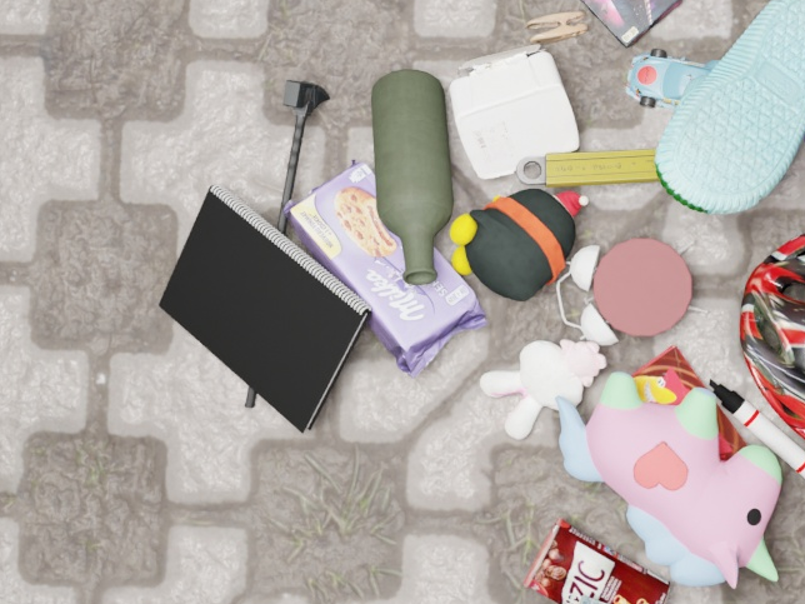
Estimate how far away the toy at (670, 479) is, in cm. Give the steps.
Opposite edges: (598, 399), (777, 578)
Actual size ≈ 22.7 cm
Size in the image = √((777 - 598)² + (578 - 399)²) = 253 px
Focal length ≈ 1150 px
Distance from the camera = focal length × actual size / size in the image = 1150 × 22.7 / 253 = 103.2 cm
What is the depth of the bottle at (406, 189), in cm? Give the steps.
Opposite edges: (405, 69), (421, 284)
Actual size ≈ 20.1 cm
Size in the image = √((421 - 405)² + (284 - 69)²) = 216 px
Distance from the camera = focal length × actual size / size in the image = 1150 × 20.1 / 216 = 107.0 cm
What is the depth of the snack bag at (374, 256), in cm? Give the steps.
Opposite edges: (316, 187), (443, 347)
Actual size ≈ 19.5 cm
Size in the image = √((443 - 316)² + (347 - 187)²) = 204 px
Distance from the camera = focal length × actual size / size in the image = 1150 × 19.5 / 204 = 109.9 cm
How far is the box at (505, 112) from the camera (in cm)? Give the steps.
Opposite edges: (473, 59), (514, 173)
Actual size ≈ 11.7 cm
Size in the image = √((514 - 473)² + (173 - 59)²) = 121 px
Distance from the camera = focal length × actual size / size in the image = 1150 × 11.7 / 121 = 111.2 cm
